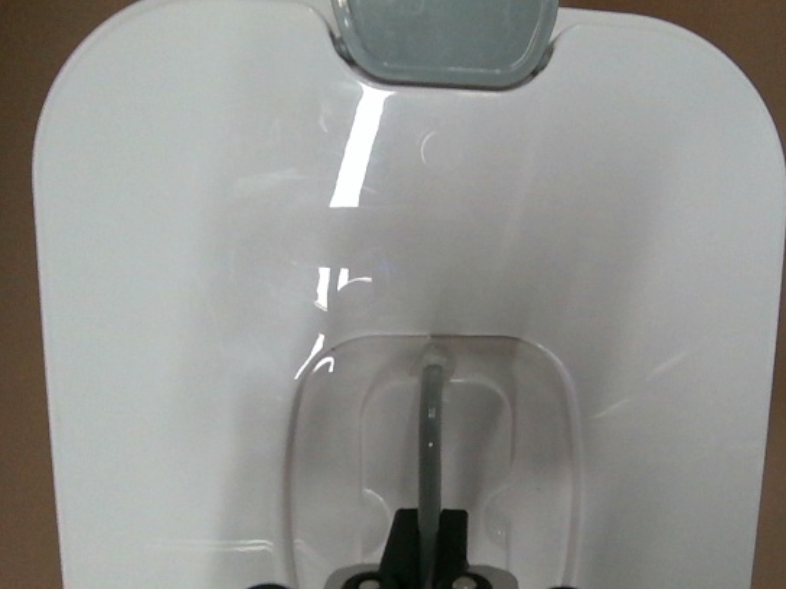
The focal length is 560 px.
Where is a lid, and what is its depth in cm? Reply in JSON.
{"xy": [186, 340], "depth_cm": 17.8}
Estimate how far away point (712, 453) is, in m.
0.199
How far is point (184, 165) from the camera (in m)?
0.165
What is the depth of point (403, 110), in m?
0.169
